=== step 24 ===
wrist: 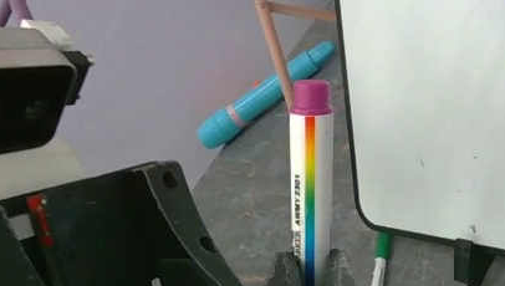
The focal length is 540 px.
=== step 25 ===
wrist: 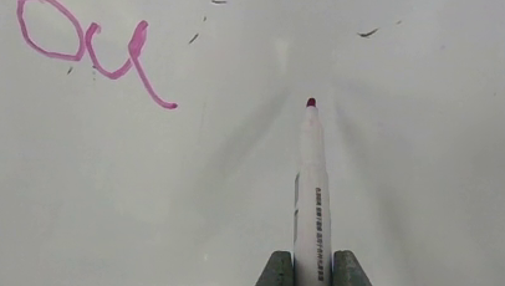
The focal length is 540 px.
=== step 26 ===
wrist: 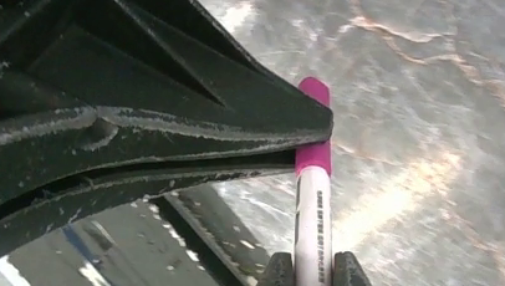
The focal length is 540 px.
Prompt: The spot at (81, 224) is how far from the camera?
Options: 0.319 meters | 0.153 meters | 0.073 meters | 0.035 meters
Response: 0.319 meters

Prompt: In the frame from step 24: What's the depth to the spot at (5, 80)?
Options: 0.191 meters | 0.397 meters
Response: 0.191 meters

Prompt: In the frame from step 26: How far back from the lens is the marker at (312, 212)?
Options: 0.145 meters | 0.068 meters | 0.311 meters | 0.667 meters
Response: 0.145 meters

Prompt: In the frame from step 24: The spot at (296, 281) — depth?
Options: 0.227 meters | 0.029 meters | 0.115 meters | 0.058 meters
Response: 0.115 meters

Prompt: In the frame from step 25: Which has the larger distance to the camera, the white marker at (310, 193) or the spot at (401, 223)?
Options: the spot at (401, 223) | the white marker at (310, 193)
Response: the spot at (401, 223)

